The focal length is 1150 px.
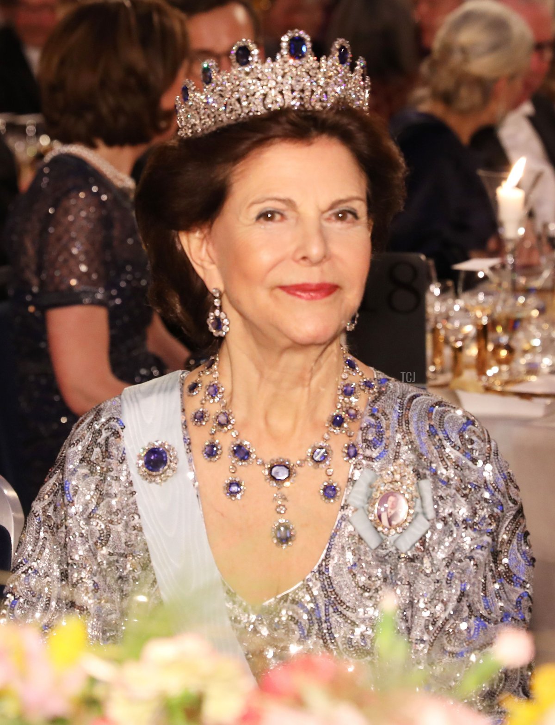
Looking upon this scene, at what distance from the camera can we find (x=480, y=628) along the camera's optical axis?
178cm

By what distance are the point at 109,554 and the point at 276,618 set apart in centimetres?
29

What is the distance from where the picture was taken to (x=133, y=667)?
784mm

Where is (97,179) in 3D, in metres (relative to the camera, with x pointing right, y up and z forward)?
(-0.51, 0.52, 3.25)

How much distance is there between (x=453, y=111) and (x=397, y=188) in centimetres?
292

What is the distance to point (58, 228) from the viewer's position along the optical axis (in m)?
3.13

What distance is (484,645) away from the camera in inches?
70.2

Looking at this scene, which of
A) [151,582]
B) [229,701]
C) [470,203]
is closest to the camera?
[229,701]

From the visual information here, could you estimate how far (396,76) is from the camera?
535 centimetres

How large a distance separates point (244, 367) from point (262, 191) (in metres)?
0.31

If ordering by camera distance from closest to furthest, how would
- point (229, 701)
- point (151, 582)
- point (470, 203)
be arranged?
point (229, 701)
point (151, 582)
point (470, 203)

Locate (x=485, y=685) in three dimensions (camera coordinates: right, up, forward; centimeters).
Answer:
(31, -48, 171)

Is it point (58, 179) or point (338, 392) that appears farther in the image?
point (58, 179)

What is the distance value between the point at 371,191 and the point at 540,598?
106 cm

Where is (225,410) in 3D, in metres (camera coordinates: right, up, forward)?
(-0.09, -0.08, 1.97)

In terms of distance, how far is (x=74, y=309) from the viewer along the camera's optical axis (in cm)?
313

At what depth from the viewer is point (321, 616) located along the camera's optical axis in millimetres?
1800

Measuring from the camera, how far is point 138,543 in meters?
1.86

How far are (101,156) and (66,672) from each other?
2832mm

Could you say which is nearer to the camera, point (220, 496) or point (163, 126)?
point (220, 496)

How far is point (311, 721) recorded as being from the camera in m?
0.73

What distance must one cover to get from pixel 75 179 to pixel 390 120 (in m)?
2.29

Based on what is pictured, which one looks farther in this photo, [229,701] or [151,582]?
[151,582]
